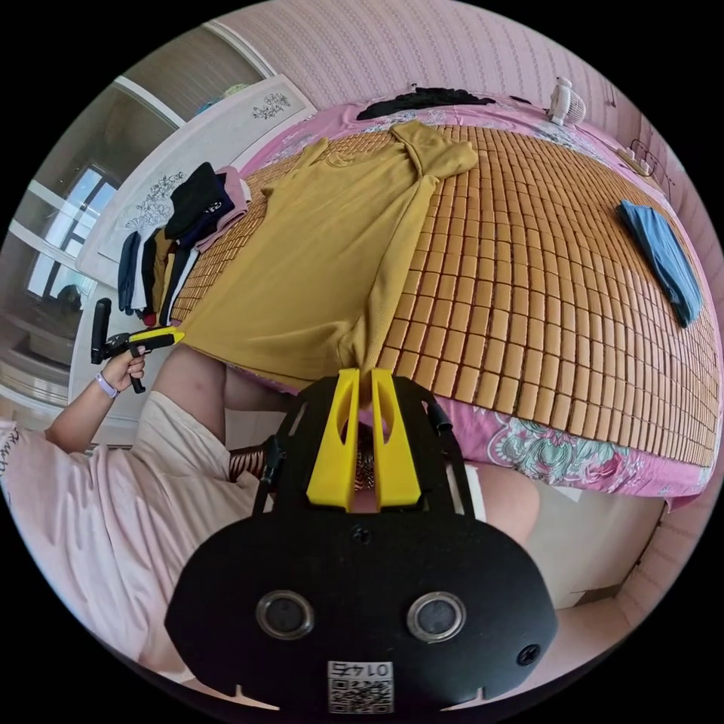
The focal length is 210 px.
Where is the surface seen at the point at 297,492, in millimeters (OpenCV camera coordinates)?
(-21, 39, 58)

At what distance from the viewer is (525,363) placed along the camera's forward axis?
210 mm

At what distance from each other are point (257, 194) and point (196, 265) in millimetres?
369

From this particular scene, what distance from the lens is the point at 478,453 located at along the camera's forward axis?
8.95 inches

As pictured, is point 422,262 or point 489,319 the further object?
point 422,262

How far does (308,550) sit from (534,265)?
0.374m

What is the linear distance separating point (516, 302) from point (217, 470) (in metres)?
0.561

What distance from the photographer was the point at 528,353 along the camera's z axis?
0.210 m

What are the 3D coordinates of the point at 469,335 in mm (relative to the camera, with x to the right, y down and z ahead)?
(132, -41, 241)

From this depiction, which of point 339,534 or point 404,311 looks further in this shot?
point 404,311

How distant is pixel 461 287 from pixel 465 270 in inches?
1.24

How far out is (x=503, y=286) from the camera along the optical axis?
0.236 meters

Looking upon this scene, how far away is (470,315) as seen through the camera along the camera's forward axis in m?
0.246

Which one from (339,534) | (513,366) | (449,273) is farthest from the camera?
(449,273)

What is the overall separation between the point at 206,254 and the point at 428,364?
2.903 feet

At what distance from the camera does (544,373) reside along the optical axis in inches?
7.81

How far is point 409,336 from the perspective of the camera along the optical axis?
0.267 m

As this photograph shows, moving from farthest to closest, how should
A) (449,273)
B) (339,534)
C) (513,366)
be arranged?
1. (449,273)
2. (513,366)
3. (339,534)

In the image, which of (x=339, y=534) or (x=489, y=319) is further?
(x=489, y=319)

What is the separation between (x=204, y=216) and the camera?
0.488 meters

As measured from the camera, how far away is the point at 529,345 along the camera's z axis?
0.691 feet

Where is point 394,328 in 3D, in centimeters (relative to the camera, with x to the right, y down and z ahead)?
(4.1, -5.4, 27.7)

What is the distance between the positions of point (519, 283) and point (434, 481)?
29.6cm
